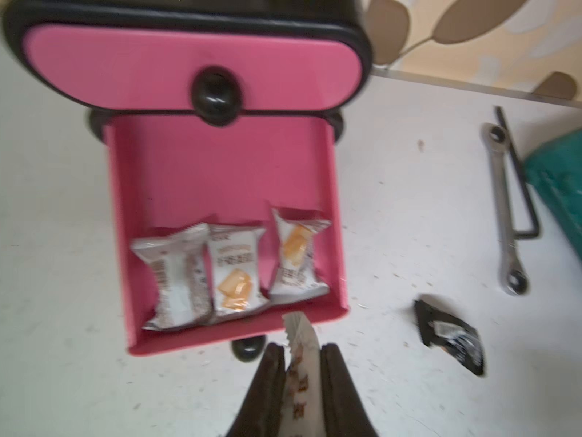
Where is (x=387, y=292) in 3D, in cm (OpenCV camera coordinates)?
(11.1, 8.0, 27.5)

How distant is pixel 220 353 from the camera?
0.802 ft

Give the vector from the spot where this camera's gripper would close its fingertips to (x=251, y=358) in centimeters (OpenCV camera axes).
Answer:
(-3.6, 5.8, 10.8)

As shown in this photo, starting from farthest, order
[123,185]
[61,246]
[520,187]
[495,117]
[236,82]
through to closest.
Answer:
[495,117] > [520,187] > [61,246] > [123,185] > [236,82]

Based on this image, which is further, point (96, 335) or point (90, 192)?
point (90, 192)

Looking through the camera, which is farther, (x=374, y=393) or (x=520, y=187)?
(x=520, y=187)

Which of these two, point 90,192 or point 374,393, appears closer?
point 374,393

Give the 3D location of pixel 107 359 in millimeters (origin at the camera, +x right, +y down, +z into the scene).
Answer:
(-169, 122, 234)

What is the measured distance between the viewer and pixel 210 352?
0.243 m

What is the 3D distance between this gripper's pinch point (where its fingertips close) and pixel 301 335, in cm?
1.1

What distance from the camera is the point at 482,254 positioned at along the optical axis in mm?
300

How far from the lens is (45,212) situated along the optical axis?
0.263 meters

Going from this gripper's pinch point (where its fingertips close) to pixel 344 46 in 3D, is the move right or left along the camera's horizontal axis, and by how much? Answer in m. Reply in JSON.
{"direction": "right", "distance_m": 0.025}

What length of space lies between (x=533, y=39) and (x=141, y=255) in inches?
21.90

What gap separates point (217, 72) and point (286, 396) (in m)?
0.145

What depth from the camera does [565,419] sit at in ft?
0.843

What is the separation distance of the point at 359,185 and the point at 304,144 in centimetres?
11.4

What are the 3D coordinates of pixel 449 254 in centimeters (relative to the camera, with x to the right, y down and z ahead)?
(19.9, 4.2, 29.6)

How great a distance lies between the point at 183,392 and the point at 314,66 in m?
0.276

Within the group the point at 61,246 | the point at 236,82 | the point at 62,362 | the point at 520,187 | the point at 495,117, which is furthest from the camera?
the point at 495,117

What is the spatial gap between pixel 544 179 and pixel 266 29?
1.329 ft

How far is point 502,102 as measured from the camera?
37.3 centimetres

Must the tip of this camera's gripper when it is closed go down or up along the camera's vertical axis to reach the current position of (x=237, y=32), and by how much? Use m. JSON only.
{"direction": "up", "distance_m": 0.138}

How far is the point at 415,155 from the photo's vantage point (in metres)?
0.329

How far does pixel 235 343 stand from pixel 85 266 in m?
0.174

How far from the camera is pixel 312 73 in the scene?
0.148m

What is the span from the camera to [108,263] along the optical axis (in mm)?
256
